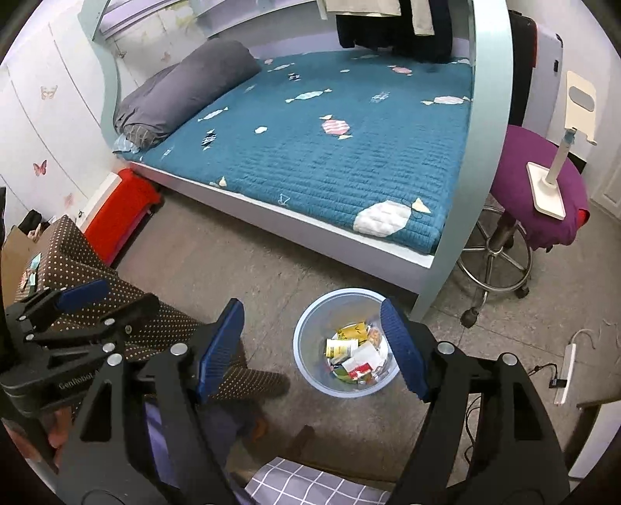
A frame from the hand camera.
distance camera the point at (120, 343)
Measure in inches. roughly 3.3 in
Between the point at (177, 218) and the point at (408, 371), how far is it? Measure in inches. roughly 57.1 in
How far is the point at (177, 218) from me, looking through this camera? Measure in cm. roughly 125.3 cm
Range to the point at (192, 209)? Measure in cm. roughly 126.1 cm
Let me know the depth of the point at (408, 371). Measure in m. roughly 0.078 m
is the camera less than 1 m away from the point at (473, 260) yes
